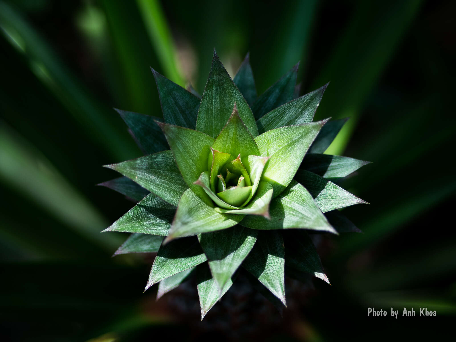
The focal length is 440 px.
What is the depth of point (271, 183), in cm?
20.3
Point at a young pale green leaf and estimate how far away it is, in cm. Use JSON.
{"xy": [291, 212], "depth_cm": 19.3}
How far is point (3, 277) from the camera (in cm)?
27.2
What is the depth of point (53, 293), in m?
0.283
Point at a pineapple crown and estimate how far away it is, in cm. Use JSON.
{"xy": [232, 184], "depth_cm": 22.0}
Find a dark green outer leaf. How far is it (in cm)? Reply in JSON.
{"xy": [222, 102], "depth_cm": 20.9}
